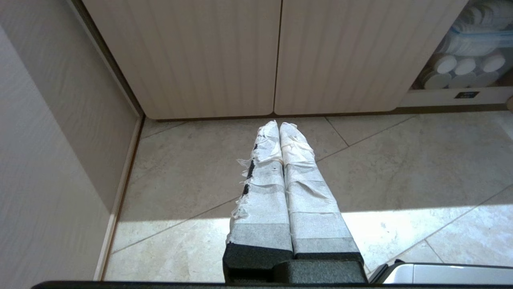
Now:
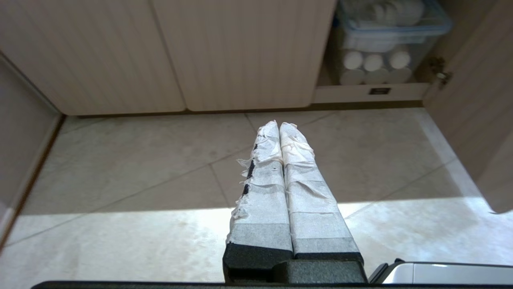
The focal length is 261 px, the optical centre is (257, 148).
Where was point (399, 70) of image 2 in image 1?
[488, 73]
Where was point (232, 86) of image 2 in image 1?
[327, 90]
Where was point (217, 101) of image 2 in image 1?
[306, 105]
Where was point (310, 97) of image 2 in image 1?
[398, 101]
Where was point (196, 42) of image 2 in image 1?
[311, 46]
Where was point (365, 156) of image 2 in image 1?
[455, 160]
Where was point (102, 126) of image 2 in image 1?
[184, 130]
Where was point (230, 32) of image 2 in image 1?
[349, 37]
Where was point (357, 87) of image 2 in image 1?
[446, 91]
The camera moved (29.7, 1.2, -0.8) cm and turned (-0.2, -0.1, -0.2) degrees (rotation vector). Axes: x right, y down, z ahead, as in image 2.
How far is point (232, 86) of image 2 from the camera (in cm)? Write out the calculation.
Match in image 1: (327, 90)
Lens distortion: small
Without the rotation = (327, 90) rotated by (0.2, 0.1, 0.2) degrees = (328, 89)
Disparity in x = 328 - 232 = 96 px
Pixels from centre = 328 - 257 = 71 px
Depth = (focal length * move right - pixels from centre * move ahead) / disparity = (261 * 29.7 - 71 * (-0.8)) / 96 = (7751.7 - (-56.8)) / 96 = 7808.5 / 96 = 81.3 cm
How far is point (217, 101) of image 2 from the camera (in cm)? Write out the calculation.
Match in image 1: (306, 105)
Lens distortion: small
Without the rotation = (306, 105) rotated by (0.2, 0.1, 0.2) degrees = (307, 104)
Disparity in x = 307 - 217 = 90 px
Pixels from centre = 307 - 257 = 50 px
Depth = (focal length * move right - pixels from centre * move ahead) / disparity = (261 * 29.7 - 50 * (-0.8)) / 90 = (7751.7 - (-40)) / 90 = 7791.7 / 90 = 86.6 cm
